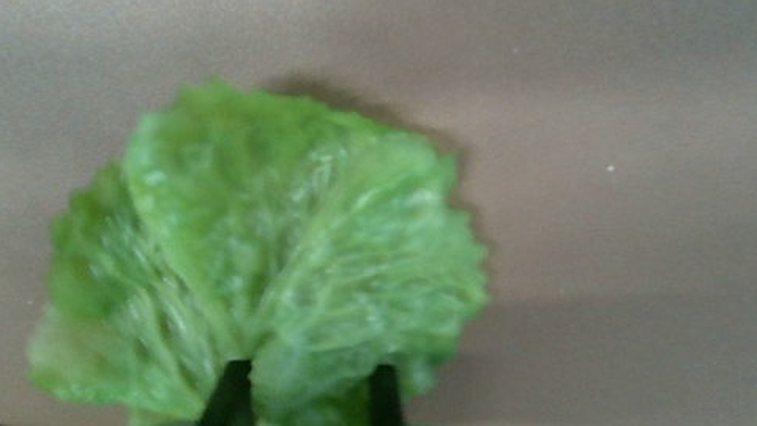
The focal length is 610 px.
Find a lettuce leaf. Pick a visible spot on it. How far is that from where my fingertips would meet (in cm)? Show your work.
Where the fingertips would meet: at (313, 400), depth ≈ 16.4 cm
Lettuce leaf: at (275, 231), depth ≈ 13.4 cm
Ahead = object depth - fingertip depth = 13.4 - 16.4 = -3.0 cm
Right of the fingertips ≈ -0.6 cm
Down from the fingertips ≈ -4.8 cm
Straight-line distance = √(ahead² + right² + down²) = √((-3.0)² + (-0.6)² + (-4.8)²) = 5.7 cm
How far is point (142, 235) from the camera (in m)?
0.139
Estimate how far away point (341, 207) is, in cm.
13.1
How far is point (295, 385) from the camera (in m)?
0.136
